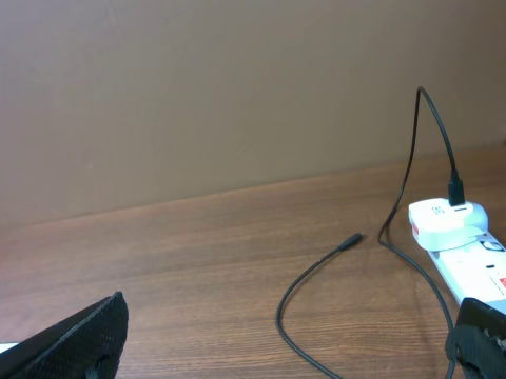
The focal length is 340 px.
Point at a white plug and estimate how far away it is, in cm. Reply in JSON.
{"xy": [448, 226], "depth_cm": 32.9}
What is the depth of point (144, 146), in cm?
63.1
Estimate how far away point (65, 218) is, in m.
0.712
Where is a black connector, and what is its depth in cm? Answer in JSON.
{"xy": [455, 187], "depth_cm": 34.0}
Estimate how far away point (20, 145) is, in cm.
64.3
